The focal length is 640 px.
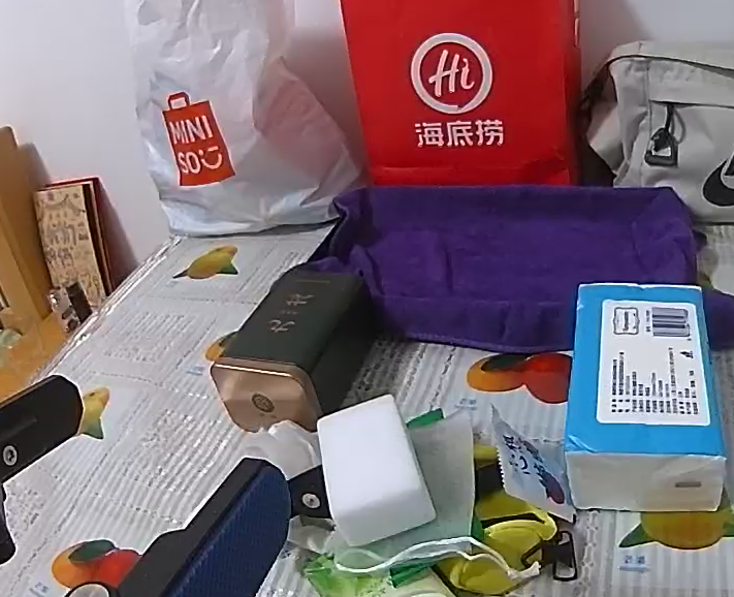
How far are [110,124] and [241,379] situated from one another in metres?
0.689

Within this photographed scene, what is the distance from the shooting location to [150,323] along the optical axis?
627 millimetres

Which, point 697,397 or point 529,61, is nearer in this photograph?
point 697,397

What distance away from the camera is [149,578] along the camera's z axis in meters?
0.083

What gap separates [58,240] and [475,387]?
35.11 inches

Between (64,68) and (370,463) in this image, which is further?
(64,68)

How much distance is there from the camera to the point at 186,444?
0.471 meters

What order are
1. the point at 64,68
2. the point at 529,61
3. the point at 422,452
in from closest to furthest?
the point at 422,452, the point at 529,61, the point at 64,68

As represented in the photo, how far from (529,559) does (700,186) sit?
424 mm

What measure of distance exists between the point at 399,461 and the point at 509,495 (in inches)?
2.61

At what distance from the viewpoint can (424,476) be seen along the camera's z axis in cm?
34.1

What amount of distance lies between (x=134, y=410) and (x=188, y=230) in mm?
307

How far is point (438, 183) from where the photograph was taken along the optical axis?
68.3 cm

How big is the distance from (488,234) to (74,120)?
0.753m

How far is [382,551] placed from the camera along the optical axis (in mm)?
313

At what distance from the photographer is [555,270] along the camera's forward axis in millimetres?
551

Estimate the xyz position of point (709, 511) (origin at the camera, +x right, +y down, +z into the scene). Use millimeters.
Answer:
(191, 128, 315)

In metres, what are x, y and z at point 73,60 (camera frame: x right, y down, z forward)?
(-0.501, -0.363, 0.906)

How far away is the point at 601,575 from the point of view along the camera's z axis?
0.304 metres

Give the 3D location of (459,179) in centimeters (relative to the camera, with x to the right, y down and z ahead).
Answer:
(9.7, -12.7, 66.8)

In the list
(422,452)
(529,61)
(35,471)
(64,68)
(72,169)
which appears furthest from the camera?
(72,169)

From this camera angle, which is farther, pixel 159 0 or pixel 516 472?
pixel 159 0

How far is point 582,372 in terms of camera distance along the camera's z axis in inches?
14.22
